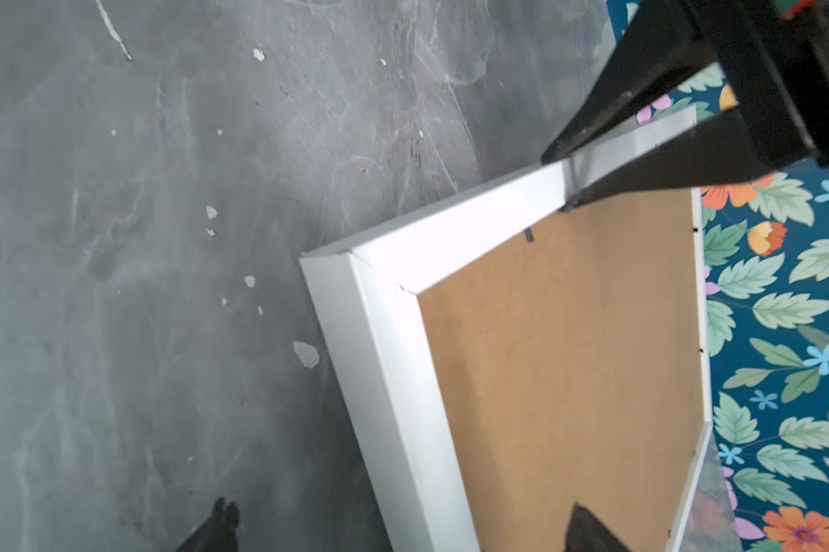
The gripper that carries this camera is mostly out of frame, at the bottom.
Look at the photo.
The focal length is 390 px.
With respect to the gripper tips, the lateral displacement of the brown backing board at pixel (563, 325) is 7.9cm to the right.
The depth of the brown backing board is 18.6cm.
